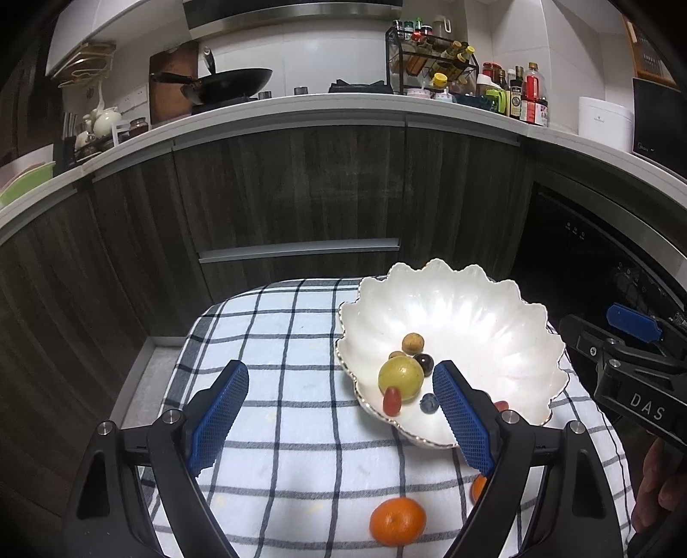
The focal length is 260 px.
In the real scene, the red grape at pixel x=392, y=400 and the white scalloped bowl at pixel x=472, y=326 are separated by 194 millimeters, point to point.
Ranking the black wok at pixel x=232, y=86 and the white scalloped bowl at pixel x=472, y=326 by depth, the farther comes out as the black wok.
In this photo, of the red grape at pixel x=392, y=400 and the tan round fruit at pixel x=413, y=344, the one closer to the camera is the red grape.
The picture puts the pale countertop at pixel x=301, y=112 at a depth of 495 millimeters.
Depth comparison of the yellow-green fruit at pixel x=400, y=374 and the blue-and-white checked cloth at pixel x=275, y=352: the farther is the blue-and-white checked cloth.
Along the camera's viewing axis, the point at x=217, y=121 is 466 millimeters out.
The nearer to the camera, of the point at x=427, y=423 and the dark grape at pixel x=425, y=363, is the point at x=427, y=423.
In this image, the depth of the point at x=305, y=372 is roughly 311 millimeters.
